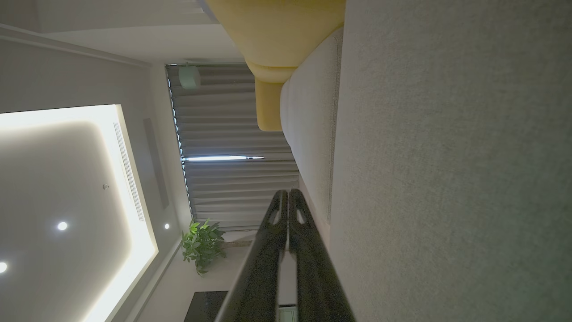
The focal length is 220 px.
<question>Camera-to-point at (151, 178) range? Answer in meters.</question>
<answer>3.3 meters</answer>
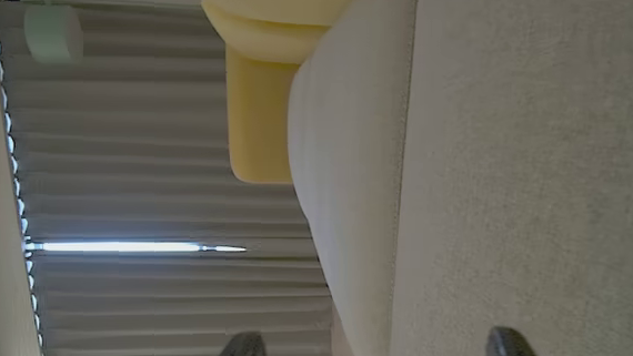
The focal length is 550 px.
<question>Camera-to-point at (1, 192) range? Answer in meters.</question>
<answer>3.6 meters</answer>
